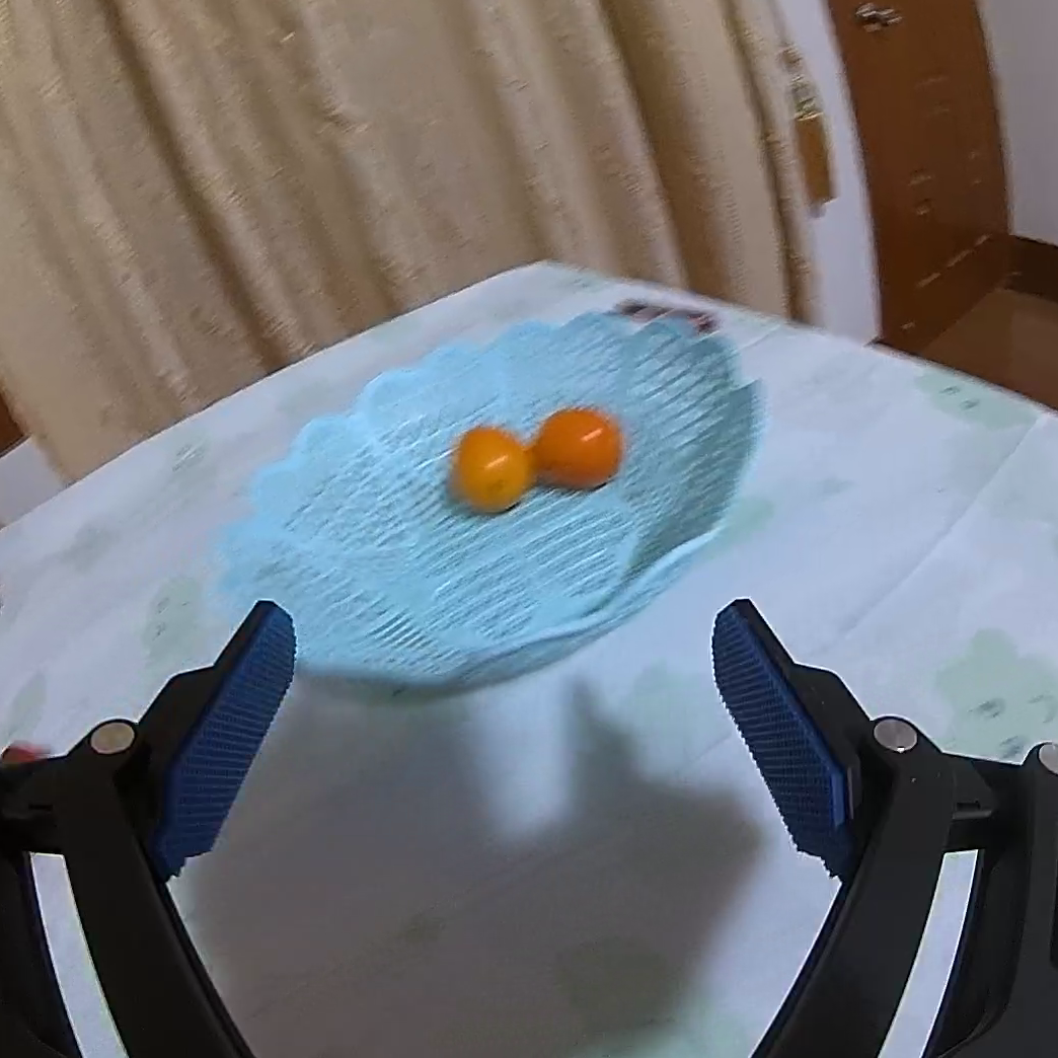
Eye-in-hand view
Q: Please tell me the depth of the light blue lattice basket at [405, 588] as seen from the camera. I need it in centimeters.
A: 26.4cm
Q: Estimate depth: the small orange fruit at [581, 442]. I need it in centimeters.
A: 26.1cm
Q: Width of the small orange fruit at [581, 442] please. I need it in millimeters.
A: 38mm
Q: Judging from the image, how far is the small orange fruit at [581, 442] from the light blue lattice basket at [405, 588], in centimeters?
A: 9.8cm
